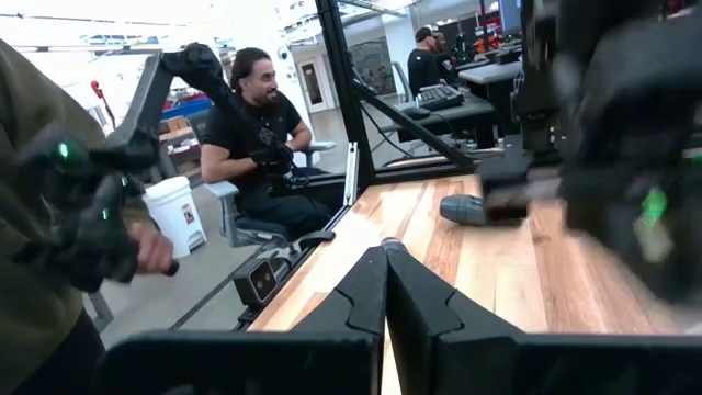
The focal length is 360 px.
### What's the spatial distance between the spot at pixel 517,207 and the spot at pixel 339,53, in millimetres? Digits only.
562

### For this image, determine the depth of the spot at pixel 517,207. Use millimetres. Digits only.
258

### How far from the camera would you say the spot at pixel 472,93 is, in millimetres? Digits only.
1218

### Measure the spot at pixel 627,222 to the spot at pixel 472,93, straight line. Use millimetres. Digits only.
1113

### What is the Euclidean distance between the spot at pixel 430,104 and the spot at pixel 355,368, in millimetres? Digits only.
1201

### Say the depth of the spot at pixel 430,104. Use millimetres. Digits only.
1162

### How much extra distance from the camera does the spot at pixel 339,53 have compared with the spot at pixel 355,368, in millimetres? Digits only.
677

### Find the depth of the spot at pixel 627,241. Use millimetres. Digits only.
202

